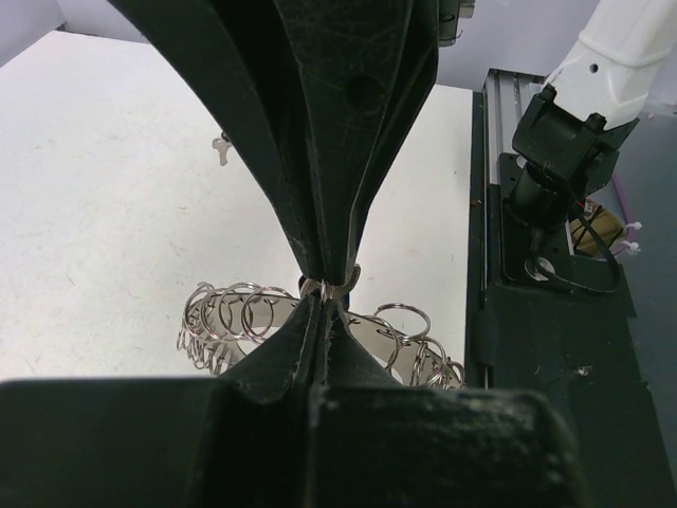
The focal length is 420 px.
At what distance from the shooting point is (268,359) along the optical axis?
89 millimetres

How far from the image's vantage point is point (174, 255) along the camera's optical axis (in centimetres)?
42.2

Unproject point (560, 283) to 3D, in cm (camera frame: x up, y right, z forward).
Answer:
(-2.4, 22.3, 41.1)

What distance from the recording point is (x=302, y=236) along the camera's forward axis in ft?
0.41

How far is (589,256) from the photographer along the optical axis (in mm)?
442

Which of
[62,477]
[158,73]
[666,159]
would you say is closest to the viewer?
[62,477]

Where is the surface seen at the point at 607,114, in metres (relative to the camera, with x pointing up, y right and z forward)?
(0.112, 0.211, 0.320)

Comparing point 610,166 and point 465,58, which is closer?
point 610,166

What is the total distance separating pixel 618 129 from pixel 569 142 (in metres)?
0.04

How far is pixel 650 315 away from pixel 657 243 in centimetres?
10.5

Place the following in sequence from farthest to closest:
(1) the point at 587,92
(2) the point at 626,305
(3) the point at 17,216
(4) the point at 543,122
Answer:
(3) the point at 17,216, (2) the point at 626,305, (4) the point at 543,122, (1) the point at 587,92

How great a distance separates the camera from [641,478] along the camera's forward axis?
312mm

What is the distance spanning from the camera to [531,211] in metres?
0.43

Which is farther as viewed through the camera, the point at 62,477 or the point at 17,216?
the point at 17,216

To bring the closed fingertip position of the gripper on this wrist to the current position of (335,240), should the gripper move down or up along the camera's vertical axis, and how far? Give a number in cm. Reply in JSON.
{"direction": "up", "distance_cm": 2.2}

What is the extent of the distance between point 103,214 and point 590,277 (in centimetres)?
52.0

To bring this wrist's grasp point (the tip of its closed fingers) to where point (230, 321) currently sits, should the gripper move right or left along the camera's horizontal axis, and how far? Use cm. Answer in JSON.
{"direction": "left", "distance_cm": 3.8}

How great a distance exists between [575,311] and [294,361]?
0.39 metres

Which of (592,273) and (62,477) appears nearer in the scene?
(62,477)

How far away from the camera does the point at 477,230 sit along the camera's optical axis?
0.46 meters

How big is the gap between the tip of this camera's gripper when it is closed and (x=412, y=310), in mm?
256

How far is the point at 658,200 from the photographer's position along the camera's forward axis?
0.50m

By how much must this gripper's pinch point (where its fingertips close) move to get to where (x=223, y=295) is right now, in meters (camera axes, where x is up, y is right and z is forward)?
(0.002, -0.040, 0.017)

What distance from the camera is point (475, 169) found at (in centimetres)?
51.8

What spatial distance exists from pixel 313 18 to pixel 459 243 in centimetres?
40.5

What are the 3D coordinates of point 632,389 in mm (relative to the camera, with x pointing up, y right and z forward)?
(-113, 255, 354)

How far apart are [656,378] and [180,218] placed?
19.04 inches
